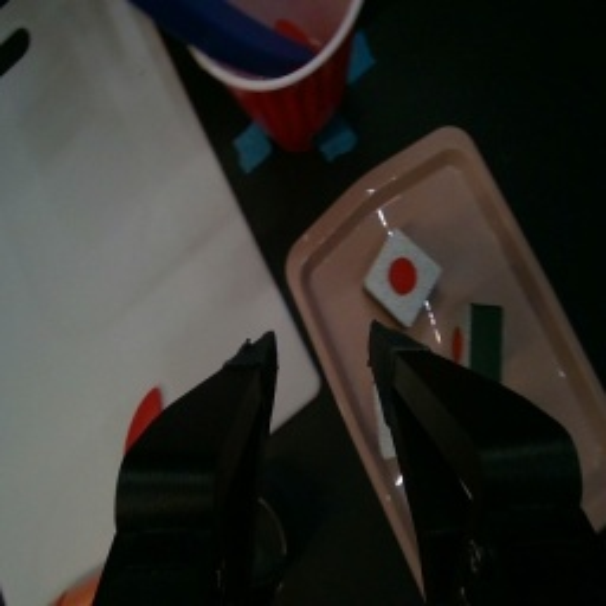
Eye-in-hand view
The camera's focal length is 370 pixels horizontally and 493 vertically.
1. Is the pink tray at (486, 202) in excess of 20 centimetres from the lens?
Yes
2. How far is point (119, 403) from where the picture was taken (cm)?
27.6
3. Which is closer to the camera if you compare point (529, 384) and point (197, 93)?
point (529, 384)
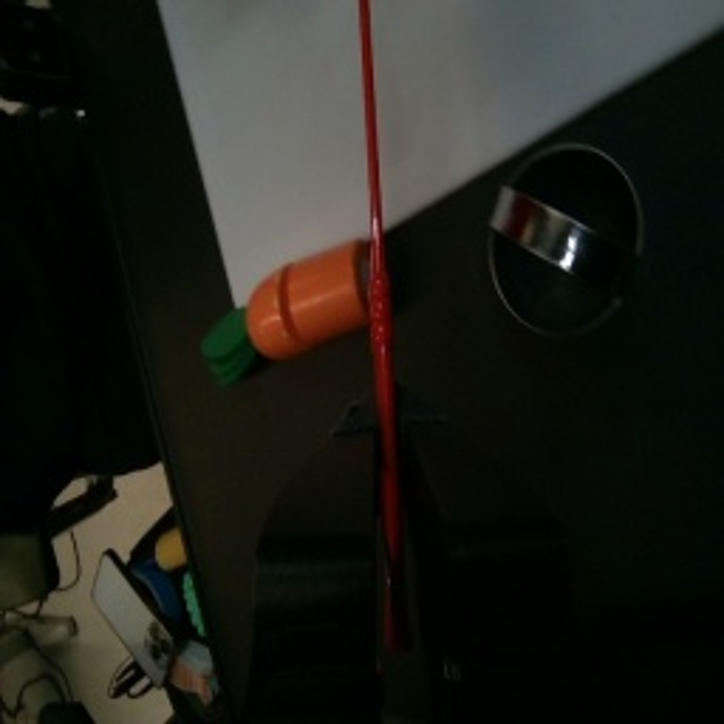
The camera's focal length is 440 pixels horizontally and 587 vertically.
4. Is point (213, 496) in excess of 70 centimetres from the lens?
No
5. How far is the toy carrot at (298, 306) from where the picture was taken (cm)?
22.6
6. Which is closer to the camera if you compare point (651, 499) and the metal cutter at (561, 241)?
metal cutter at (561, 241)
